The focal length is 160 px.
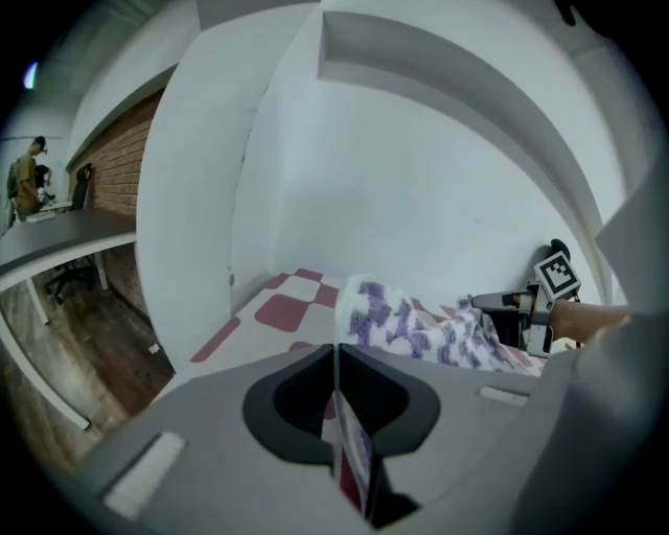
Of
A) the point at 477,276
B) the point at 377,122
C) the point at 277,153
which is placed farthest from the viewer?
the point at 477,276

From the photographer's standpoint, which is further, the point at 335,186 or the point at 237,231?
the point at 335,186

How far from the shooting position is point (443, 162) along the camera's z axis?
345 millimetres

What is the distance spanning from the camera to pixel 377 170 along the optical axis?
1.217 ft

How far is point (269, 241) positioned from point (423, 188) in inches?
17.55

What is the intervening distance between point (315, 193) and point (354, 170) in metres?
0.122

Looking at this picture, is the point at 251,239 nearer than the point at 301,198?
Yes

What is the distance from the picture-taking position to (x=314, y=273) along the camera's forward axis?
0.406 m

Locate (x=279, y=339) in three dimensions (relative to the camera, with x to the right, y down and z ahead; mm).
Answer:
(-66, 89, 178)

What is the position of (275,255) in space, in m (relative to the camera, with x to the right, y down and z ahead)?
(-0.173, -0.034, 0.452)

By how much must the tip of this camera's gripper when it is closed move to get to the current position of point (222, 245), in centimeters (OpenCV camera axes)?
(-21.1, -9.3, 14.2)

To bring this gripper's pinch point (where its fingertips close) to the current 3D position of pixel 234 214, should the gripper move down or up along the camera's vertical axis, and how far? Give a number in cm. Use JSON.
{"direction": "up", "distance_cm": 14.6}

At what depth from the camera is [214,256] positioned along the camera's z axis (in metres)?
0.248

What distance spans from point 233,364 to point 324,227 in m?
0.369

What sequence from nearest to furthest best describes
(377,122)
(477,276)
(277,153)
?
(277,153) → (377,122) → (477,276)

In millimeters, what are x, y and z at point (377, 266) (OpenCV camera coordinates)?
(128, 1, 444)

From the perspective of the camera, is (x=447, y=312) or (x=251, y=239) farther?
(x=447, y=312)

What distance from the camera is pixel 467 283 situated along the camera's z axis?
1.442ft

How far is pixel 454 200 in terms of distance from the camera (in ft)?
1.223

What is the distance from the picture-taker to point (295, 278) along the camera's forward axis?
0.349 meters

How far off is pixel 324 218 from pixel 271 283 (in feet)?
0.739

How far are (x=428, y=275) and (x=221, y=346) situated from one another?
51.3 centimetres

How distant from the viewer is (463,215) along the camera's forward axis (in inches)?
15.04

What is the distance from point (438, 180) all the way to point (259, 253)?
0.520m

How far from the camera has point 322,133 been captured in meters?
0.349

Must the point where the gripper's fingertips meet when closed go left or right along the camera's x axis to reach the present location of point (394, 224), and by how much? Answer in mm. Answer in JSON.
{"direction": "right", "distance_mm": 159}

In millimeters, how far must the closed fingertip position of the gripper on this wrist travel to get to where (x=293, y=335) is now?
105
